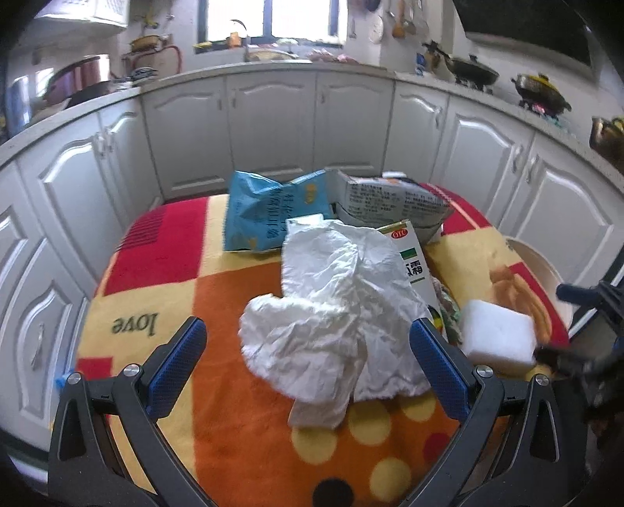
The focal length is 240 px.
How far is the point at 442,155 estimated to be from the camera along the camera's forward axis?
895 millimetres

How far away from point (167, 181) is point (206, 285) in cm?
123.6

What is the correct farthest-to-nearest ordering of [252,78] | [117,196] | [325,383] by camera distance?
[252,78] > [117,196] > [325,383]

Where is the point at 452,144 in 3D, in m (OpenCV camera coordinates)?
(0.609, -0.473, 0.810)

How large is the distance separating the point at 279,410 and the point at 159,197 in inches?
53.18

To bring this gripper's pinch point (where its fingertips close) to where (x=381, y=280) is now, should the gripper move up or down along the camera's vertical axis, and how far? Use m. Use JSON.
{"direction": "up", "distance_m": 0.020}

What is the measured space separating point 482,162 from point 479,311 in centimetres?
82.5

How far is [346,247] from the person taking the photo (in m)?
0.146

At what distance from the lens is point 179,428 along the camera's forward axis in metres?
0.119

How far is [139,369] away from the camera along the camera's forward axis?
6.1 centimetres

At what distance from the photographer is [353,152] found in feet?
4.319

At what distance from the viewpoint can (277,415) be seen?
137mm

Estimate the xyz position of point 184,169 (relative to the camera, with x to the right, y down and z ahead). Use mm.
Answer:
(-679, -469, 1121)

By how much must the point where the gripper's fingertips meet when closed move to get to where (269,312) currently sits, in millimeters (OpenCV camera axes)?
(-23, -1, 7)

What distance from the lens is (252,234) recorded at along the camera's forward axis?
0.773ft

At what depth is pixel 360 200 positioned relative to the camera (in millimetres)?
192

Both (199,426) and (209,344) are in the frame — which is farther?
(209,344)

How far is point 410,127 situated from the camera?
1048 millimetres

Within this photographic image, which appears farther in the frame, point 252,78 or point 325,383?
point 252,78

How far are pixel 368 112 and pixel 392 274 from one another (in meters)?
1.325

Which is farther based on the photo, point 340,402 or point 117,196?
point 117,196

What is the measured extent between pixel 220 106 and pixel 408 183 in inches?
44.34

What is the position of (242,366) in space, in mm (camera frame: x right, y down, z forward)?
(-50, 84, 163)

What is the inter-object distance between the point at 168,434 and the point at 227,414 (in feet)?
0.169

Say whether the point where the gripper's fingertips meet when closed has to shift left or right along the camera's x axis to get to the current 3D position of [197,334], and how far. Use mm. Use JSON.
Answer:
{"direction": "left", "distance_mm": 51}

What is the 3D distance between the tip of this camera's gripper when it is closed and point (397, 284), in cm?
5.6

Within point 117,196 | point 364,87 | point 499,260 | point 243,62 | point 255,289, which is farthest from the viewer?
point 243,62
